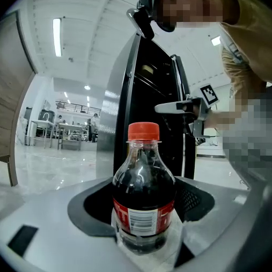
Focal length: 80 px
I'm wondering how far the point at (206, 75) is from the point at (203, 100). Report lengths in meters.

Approximately 3.76 m.

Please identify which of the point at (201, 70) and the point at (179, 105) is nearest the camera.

The point at (179, 105) is closer.

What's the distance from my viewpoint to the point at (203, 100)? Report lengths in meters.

Roughly 0.15 m from the viewpoint.

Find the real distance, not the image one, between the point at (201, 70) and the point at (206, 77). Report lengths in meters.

Roughly 0.48 m in a straight line.

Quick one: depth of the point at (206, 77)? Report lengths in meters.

Maybe 2.06 m.

